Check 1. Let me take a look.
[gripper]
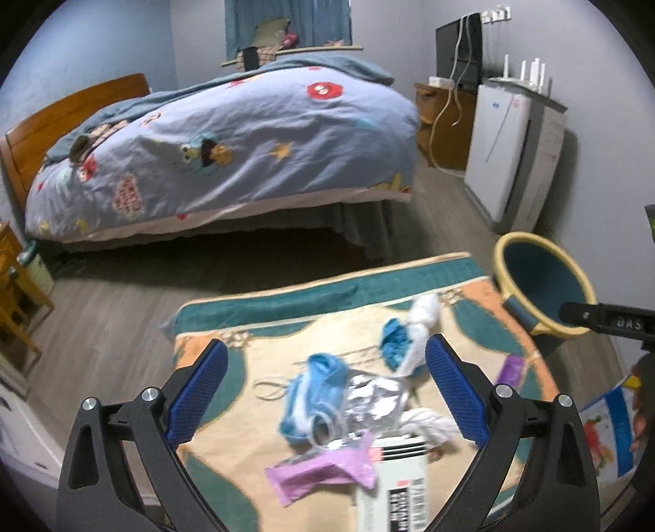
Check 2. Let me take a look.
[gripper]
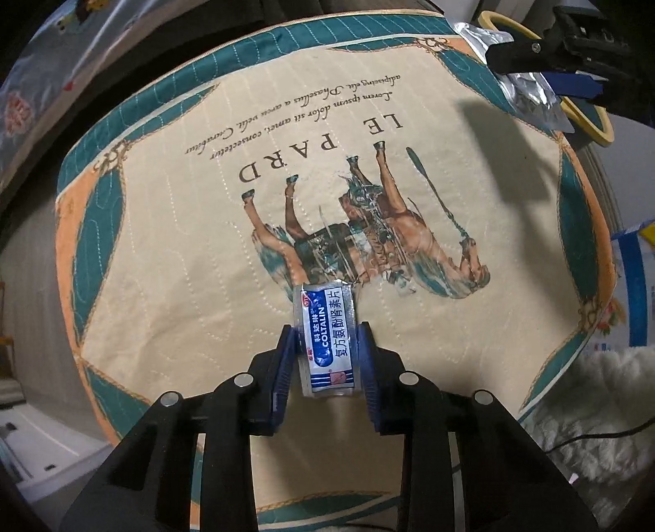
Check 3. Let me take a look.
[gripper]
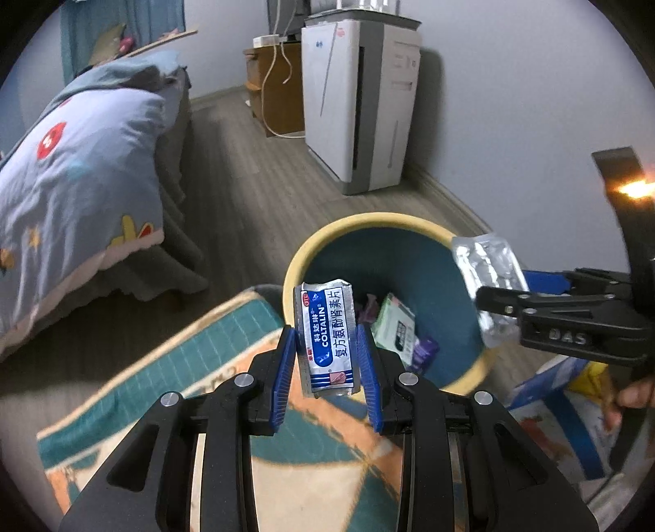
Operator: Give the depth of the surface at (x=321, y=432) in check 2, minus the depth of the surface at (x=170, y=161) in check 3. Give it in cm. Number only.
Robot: -48
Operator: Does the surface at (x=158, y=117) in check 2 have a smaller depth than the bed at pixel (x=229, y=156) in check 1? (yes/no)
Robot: yes
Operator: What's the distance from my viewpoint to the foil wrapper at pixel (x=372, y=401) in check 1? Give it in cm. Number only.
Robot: 23
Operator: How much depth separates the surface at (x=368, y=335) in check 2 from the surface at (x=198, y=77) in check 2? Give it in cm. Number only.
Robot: 4
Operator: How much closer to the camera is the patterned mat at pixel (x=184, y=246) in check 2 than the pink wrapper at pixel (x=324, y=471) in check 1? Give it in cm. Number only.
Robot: 4
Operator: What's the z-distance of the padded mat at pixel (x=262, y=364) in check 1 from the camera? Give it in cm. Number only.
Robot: 30
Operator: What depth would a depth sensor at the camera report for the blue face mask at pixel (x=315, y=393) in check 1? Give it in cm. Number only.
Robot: 23
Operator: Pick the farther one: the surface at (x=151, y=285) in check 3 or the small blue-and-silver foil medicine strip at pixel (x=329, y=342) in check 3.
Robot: surface at (x=151, y=285) in check 3
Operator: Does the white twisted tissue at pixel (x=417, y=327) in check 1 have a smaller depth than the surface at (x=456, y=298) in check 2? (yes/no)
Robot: no
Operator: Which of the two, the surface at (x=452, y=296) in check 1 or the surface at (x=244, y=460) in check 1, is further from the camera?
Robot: surface at (x=452, y=296) in check 1
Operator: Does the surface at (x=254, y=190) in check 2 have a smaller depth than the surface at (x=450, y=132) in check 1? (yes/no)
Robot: yes
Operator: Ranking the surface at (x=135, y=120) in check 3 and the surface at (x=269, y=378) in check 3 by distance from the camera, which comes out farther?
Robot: surface at (x=135, y=120) in check 3
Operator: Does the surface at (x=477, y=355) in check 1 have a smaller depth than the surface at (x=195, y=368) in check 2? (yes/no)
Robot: no
